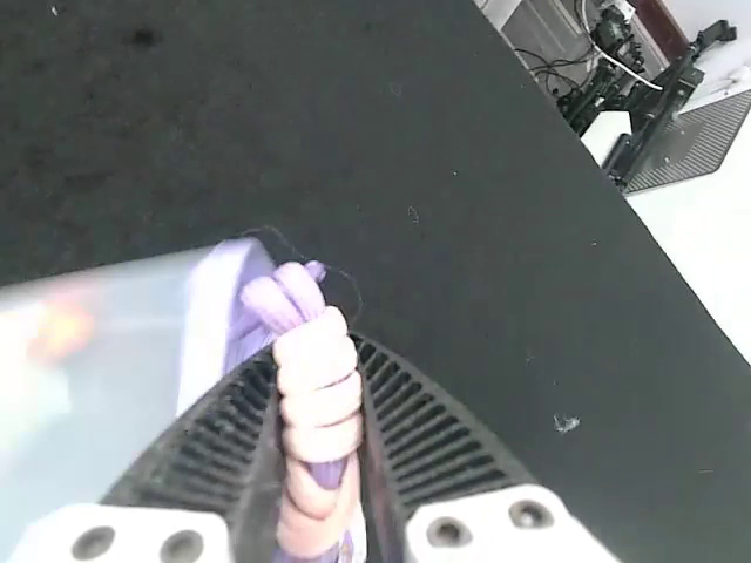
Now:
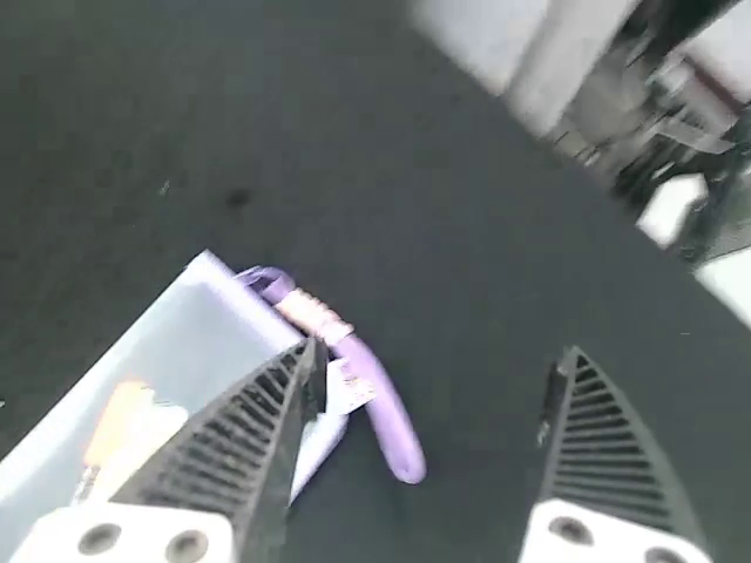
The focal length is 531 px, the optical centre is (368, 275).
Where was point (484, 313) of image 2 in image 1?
[414, 223]
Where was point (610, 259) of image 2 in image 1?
[545, 187]
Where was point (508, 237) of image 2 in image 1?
[450, 149]
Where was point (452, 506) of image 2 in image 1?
hidden
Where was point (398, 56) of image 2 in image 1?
out of view
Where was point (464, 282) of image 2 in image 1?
[398, 187]
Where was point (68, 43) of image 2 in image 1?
out of view
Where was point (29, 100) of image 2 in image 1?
out of view
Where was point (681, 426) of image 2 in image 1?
[581, 354]
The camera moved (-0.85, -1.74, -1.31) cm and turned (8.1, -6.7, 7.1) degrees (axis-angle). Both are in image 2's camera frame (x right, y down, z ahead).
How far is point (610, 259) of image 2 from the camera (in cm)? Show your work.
Same point in image 1: (545, 187)
Lens distortion: small
Corrected for the turn = (545, 187) rotated by (-8.1, 6.7, -7.1) degrees = (605, 235)
Disparity in y = 235 − 259 = -24 px
Pixels from centre = 235 − 275 = -40 px
Depth = (focal length × move down − pixels from centre × move ahead) / disparity = (531 × (-1.74) − (-40) × (-1.31)) / (-24) = (-923.94 − 52.4) / (-24) = -976.34 / (-24) = 40.7 cm
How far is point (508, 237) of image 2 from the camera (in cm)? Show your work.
Same point in image 1: (450, 149)
Lens distortion: small
Corrected for the turn = (450, 149) rotated by (-8.1, 6.7, -7.1) degrees = (500, 211)
Disparity in y = 211 − 237 = -26 px
Pixels from centre = 211 − 275 = -64 px
Depth = (focal length × move down − pixels from centre × move ahead) / disparity = (531 × (-1.74) − (-64) × (-1.31)) / (-26) = (-923.94 − 83.84) / (-26) = -1007.78 / (-26) = 38.8 cm
